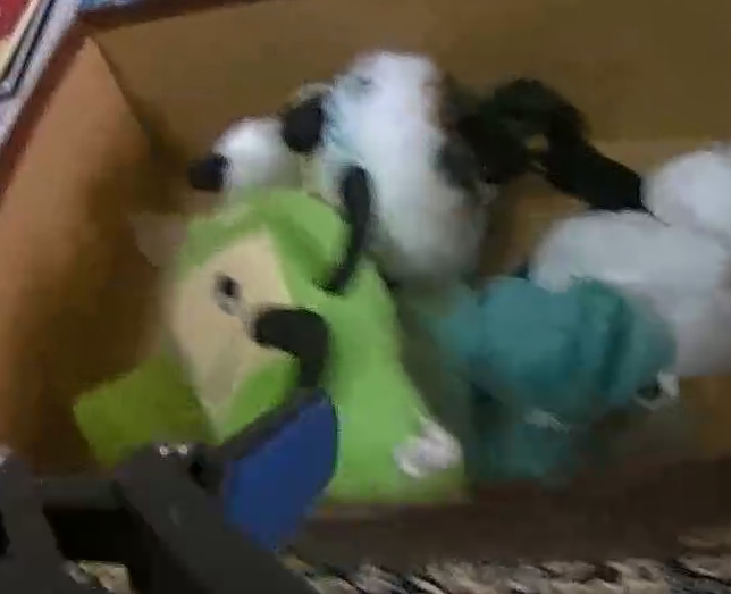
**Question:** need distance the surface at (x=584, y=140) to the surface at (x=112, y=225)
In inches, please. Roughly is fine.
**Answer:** 9 inches

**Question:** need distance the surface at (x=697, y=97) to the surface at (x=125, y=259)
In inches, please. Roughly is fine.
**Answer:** 11 inches

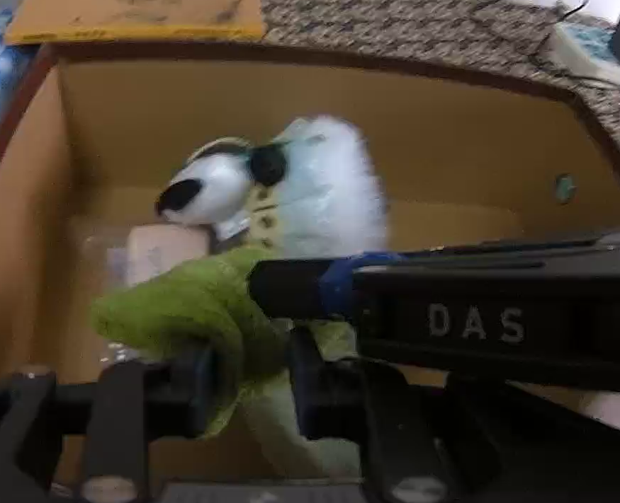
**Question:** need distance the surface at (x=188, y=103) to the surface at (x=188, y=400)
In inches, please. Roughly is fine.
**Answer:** 8 inches

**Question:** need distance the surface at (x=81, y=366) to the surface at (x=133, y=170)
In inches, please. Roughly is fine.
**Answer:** 5 inches

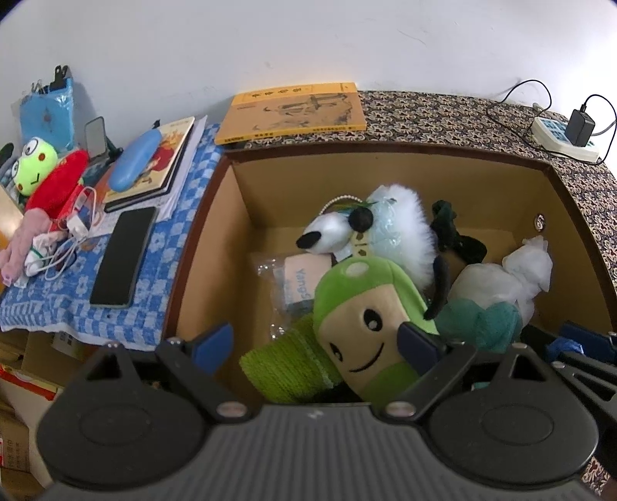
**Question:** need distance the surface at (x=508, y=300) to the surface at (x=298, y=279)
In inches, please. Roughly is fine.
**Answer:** 7 inches

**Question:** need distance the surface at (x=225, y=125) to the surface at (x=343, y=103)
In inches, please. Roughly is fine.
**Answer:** 8 inches

